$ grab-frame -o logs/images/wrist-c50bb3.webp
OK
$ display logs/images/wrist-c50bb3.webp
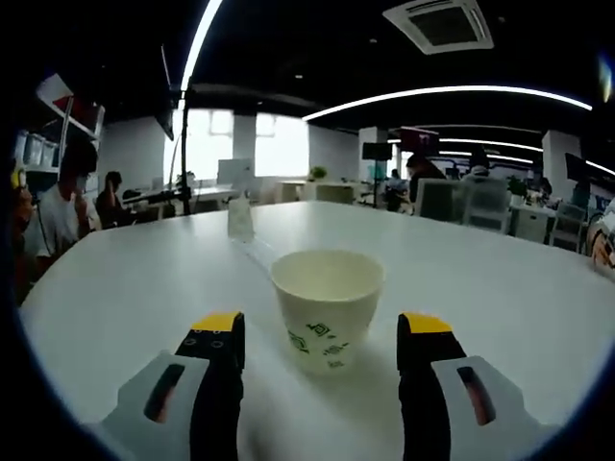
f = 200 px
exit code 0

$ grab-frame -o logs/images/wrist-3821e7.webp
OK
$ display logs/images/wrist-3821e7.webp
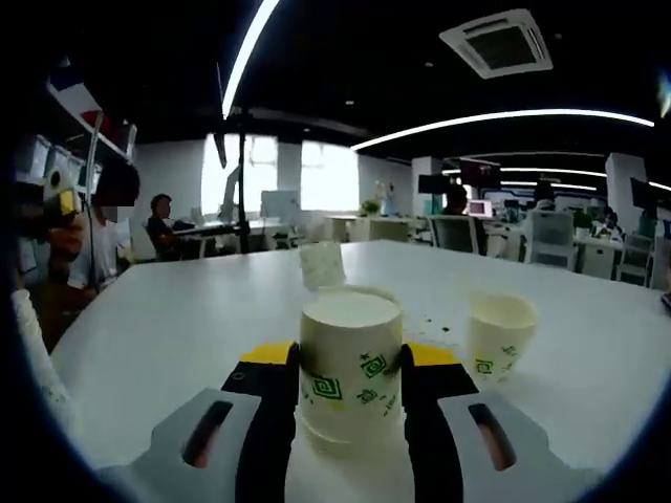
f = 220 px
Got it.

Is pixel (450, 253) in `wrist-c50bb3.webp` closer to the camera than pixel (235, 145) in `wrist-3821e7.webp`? Yes
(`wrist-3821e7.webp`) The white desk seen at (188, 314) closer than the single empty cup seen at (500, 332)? No
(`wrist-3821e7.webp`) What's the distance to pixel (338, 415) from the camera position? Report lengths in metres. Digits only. 0.086
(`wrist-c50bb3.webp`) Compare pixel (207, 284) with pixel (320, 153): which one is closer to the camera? pixel (207, 284)
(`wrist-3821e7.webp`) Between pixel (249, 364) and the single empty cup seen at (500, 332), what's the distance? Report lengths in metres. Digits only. 0.163
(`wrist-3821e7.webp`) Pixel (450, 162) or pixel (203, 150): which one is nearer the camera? pixel (203, 150)
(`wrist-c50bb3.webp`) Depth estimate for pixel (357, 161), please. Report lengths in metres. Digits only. 7.088
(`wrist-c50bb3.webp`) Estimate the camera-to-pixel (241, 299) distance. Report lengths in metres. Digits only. 0.222
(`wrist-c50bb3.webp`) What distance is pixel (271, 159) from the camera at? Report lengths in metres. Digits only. 5.323
